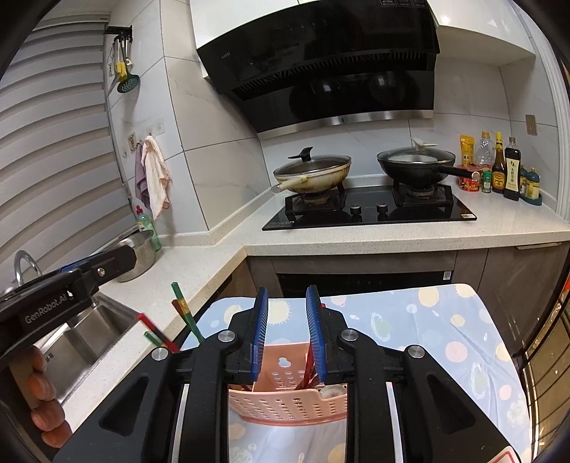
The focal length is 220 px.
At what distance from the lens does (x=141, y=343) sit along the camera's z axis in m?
0.370

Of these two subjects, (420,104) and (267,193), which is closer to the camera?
(420,104)

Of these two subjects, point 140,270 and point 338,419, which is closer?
point 338,419

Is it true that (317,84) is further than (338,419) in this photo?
Yes

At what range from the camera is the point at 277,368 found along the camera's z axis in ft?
0.854

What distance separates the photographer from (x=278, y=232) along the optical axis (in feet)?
2.464

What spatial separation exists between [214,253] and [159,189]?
32.5cm

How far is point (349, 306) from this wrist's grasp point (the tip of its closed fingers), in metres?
0.350

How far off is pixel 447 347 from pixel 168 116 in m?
0.985

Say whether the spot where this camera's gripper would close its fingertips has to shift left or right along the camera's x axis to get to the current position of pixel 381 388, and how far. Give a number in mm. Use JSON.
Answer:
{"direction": "right", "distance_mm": 28}

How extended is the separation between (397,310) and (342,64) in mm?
828

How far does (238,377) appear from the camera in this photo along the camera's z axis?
0.210 ft

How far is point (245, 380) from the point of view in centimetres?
6.4

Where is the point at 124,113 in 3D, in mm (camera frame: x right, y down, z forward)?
(-711, -552, 651)

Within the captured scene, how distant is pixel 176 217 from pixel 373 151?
0.943 metres

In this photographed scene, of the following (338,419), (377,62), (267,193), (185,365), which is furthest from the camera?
(267,193)

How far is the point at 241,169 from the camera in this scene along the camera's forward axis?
0.968 m

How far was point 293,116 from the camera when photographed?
0.932m

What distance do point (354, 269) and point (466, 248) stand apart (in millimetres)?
351

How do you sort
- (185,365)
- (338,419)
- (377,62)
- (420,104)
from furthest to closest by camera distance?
(420,104) > (377,62) > (338,419) > (185,365)

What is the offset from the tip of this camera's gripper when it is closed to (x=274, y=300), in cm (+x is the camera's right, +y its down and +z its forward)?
(-2.7, 10.4, 36.6)

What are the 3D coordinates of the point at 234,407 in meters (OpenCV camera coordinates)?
(-0.072, 0.236, 0.236)

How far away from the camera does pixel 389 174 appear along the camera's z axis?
73.6 centimetres

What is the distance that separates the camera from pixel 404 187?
795 millimetres

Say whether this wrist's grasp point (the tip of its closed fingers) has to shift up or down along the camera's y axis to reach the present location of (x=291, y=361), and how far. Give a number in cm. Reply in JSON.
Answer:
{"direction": "down", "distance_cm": 12.0}

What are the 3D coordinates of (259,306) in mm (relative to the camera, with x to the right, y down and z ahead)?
(-13, 32, 102)

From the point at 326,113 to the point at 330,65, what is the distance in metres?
0.268
